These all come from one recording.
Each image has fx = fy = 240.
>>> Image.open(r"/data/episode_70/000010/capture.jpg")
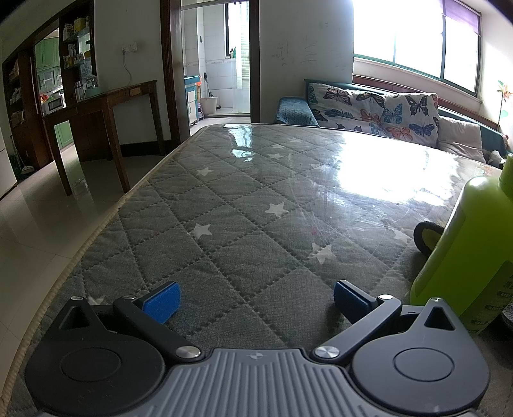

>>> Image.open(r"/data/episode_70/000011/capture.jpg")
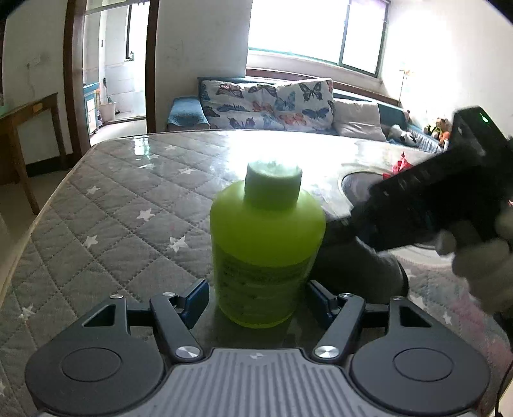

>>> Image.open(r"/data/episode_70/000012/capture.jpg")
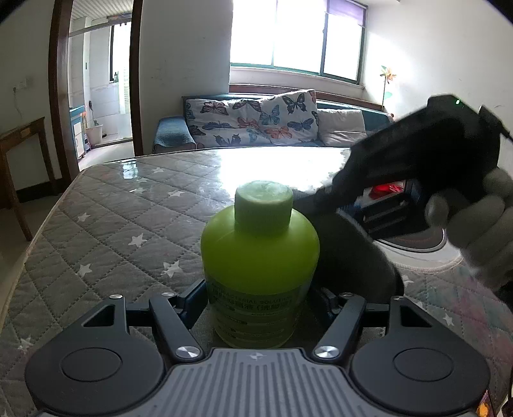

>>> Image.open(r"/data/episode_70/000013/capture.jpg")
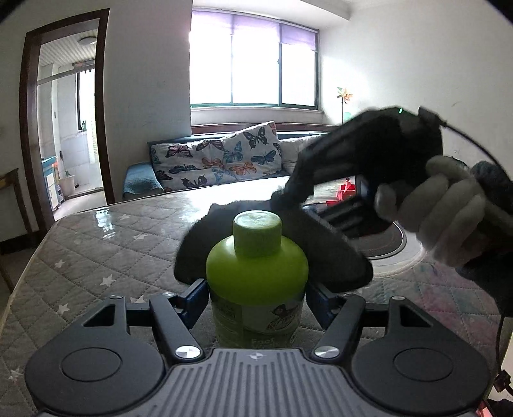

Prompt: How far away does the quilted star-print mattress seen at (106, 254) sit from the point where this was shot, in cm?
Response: It's about 32.6 cm away.

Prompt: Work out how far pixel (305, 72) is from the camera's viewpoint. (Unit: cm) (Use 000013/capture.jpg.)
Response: Looks like 298.5 cm.

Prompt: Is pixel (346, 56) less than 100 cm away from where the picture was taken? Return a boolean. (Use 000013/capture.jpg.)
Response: False

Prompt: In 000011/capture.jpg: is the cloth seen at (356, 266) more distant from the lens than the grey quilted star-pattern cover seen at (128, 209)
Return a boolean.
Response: False

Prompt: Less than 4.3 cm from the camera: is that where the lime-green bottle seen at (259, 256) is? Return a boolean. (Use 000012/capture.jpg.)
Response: False

